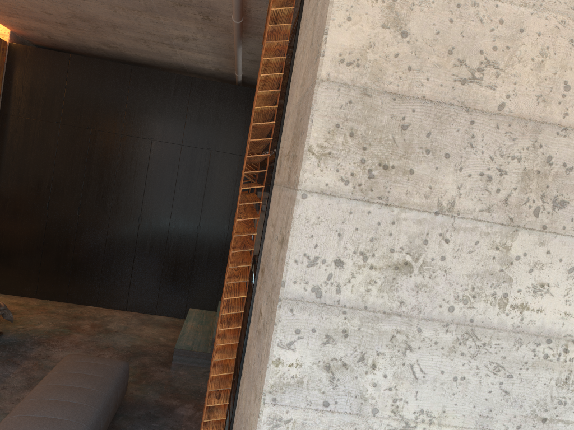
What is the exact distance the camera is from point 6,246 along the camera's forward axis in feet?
19.9

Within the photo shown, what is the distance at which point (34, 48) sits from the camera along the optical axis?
19.4 ft

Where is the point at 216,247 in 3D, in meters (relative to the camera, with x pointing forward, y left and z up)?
(6.29, 0.89, -0.42)

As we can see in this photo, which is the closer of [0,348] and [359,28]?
[359,28]

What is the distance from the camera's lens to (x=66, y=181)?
6065mm

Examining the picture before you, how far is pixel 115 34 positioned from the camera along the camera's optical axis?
17.2 ft

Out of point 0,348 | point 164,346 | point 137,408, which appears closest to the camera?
point 137,408

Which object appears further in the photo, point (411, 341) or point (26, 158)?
point (26, 158)

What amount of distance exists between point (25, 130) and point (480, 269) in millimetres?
6239

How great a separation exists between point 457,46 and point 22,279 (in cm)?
640

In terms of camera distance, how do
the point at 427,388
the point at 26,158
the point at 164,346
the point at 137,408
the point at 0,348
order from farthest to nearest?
the point at 26,158, the point at 164,346, the point at 0,348, the point at 137,408, the point at 427,388

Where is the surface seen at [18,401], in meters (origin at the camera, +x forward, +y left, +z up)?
(3.66, 1.98, -1.38)

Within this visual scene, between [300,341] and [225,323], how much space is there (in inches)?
30.4

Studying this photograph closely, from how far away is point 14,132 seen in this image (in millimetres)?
5967

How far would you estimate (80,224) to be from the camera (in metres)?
6.12

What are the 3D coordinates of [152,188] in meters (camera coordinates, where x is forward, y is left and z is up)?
(6.17, 1.67, 0.32)

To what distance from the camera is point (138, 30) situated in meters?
4.91

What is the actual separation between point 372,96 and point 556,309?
544 mm

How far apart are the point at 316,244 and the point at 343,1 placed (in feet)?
1.43

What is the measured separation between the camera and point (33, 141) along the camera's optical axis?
236 inches

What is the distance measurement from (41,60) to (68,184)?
1.51 m

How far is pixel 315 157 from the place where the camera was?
2.93 feet
